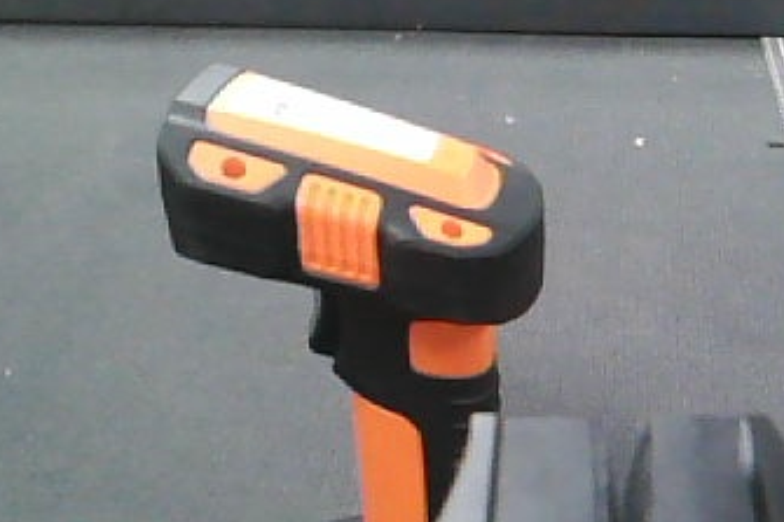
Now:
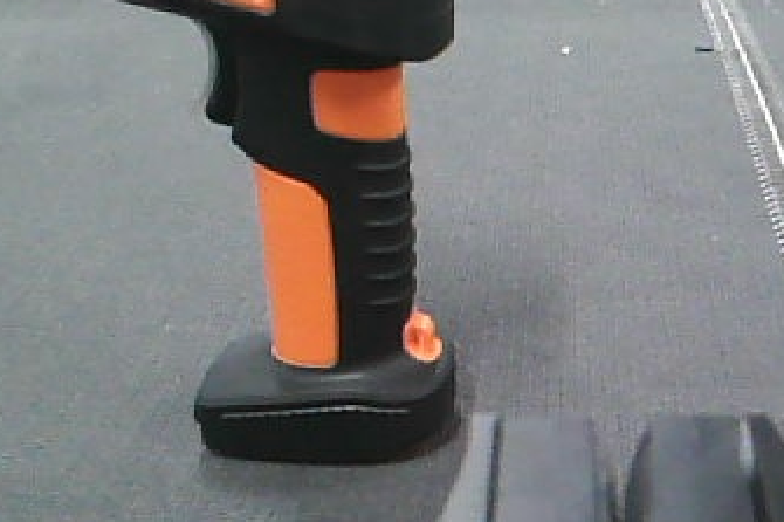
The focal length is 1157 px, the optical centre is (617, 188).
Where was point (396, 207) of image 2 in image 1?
hidden
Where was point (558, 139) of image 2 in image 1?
[632, 256]
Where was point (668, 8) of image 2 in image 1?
[740, 88]
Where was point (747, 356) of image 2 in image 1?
out of view
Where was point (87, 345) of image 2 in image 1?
[190, 504]
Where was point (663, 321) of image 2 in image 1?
hidden
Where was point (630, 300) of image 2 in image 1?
hidden
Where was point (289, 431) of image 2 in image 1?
out of view
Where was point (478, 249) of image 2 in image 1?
[555, 395]
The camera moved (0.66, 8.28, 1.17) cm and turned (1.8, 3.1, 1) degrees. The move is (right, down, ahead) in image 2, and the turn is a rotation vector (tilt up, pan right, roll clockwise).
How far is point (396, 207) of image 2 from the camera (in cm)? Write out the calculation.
Match in image 1: hidden, so can't triangulate
Depth ≈ 34.4 cm
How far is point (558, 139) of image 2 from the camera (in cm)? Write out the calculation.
Match in image 1: (632, 256)
Lens distortion: small
Corrected for the turn = (632, 256) rotated by (-1.8, -3.1, -1) degrees = (571, 293)
Parallax in y = 293 - 139 = 154 px
Pixels from centre = 293 - 188 = 105 px
Depth = (focal length * move down - pixels from centre * move ahead) / parallax = (1157 * 8.28 - 105 * 1.17) / 154 = (9579.96 - 122.85) / 154 = 9457.11 / 154 = 61.4 cm
